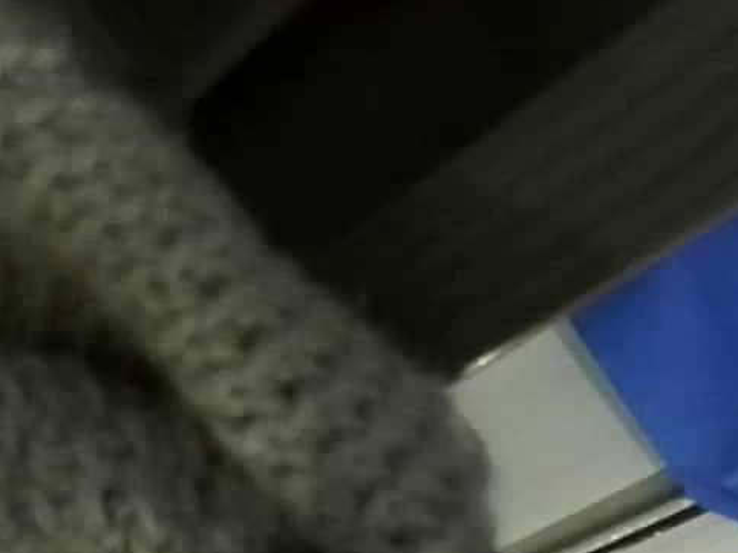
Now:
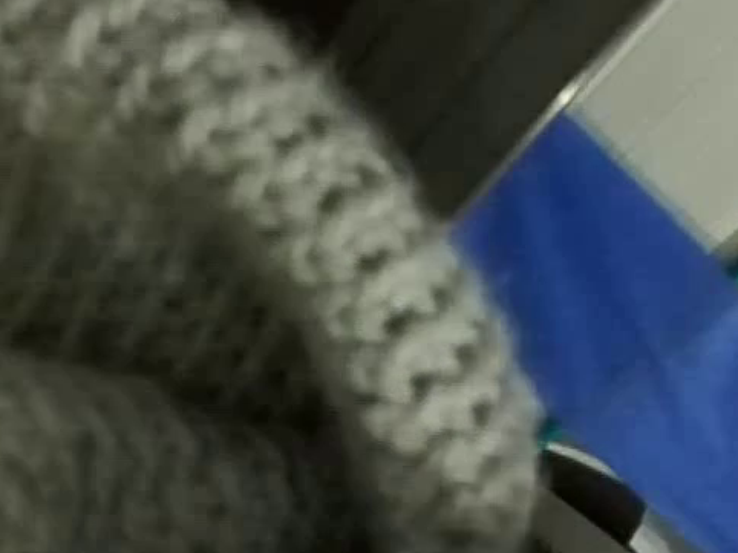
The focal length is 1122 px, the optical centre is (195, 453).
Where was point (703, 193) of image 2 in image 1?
out of view
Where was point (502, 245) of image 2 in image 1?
out of view
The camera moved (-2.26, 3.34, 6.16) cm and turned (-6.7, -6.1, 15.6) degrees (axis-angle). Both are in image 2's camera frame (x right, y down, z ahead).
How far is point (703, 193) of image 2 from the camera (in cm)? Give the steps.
In image 1: out of view, so can't triangulate
Depth ≈ 20.3 cm
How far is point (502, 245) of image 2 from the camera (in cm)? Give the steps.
In image 1: out of view, so can't triangulate
Depth ≈ 22.3 cm
